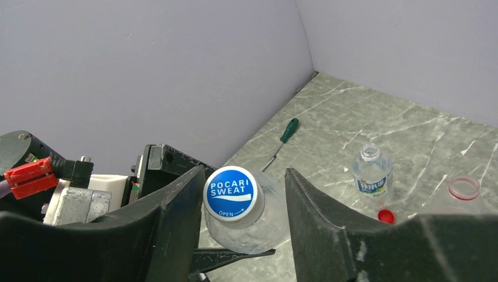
Compared with the blue-labelled bottle seen at (372, 163), is the white-and-blue cap seen at (232, 195) closer to the camera or farther from it?
Closer
The white-and-blue cap seen at (232, 195) stays where it is. Does the blue-labelled bottle seen at (372, 163) need to be moved left or right to reach it?
Left
